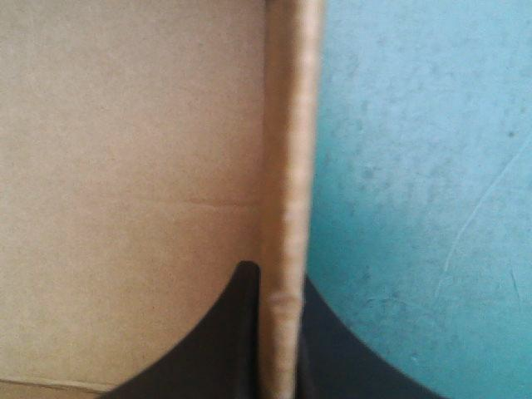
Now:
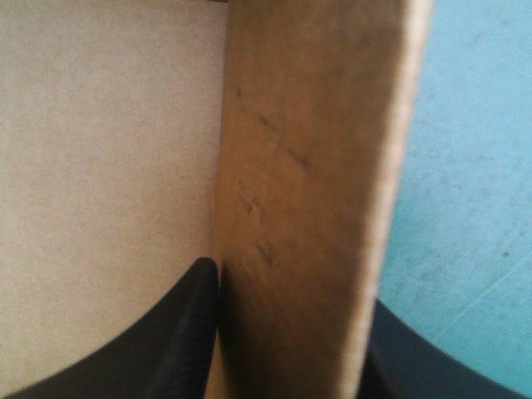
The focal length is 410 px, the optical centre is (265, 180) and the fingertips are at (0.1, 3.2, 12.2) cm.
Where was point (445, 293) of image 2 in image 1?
[458, 186]
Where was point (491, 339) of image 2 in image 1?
[516, 227]
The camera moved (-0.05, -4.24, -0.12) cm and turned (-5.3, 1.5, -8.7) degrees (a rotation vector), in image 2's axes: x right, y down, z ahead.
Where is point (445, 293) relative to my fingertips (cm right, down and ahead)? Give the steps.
In image 1: (458, 186)
Lens distortion: small
With the camera's turn undone = (458, 186) rotated by (5.3, -1.5, 8.7) degrees = (445, 176)
Shift in y = 176 - 293 = -117 px
Pixels from centre = 176 - 180 = -4 px
Depth = (focal length * move down - pixels from centre * move ahead) / shift = (410 * (-4.24) - (-4) * (-0.12)) / (-117) = (-1738.4 - 0.48) / (-117) = -1738.88 / (-117) = 14.9 cm
Right of the camera = (x - centre x) * depth / focal length = (445 - 265) * 14.9 / 410 = 6.5 cm
Down from the camera = (y - centre y) * depth / focal length = (293 - 180) * 14.9 / 410 = 4.1 cm
Offset = (right, down, depth) - fingertips = (6.5, 4.1, 14.9) - (0.1, 3.2, 12.2) = (6.4, 0.9, 2.7) cm
Is that point where the fingertips would close? no
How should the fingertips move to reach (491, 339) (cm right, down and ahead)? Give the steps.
In image 1: (516, 227)
Lens distortion: small
With the camera's turn undone = (516, 227) rotated by (5.3, -1.5, 8.7) degrees = (492, 224)
Shift in y = 224 - 339 = -115 px
Pixels from centre = 224 - 180 = 44 px
Depth = (focal length * move down - pixels from centre * move ahead) / shift = (410 * (-4.24) - 44 * (-0.12)) / (-115) = (-1738.4 - (-5.28)) / (-115) = -1733.12 / (-115) = 15.1 cm
Right of the camera = (x - centre x) * depth / focal length = (491 - 265) * 15.1 / 410 = 8.3 cm
Down from the camera = (y - centre y) * depth / focal length = (339 - 180) * 15.1 / 410 = 5.9 cm
Offset = (right, down, depth) - fingertips = (8.3, 5.9, 15.1) - (0.1, 3.2, 12.2) = (8.2, 2.7, 2.9) cm
Is that point where the fingertips would close? no
